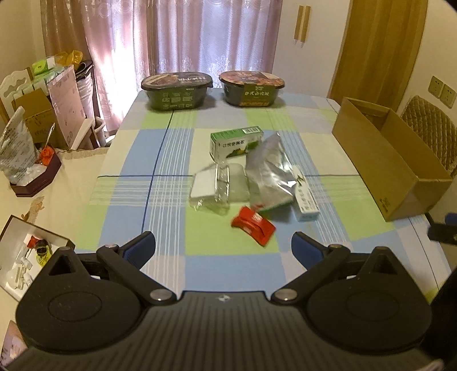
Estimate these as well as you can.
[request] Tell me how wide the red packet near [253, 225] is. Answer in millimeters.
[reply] 37 mm, roughly.
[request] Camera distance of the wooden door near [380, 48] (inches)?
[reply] About 23.7 in from the camera.
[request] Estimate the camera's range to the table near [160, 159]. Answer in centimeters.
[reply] About 45.3 cm.
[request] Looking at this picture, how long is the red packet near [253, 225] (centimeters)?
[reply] It's about 6.7 cm long.
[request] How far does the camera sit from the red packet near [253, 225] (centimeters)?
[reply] Roughly 33.5 cm from the viewpoint.
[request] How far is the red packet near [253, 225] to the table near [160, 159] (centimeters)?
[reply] Around 25.0 cm, point to point.
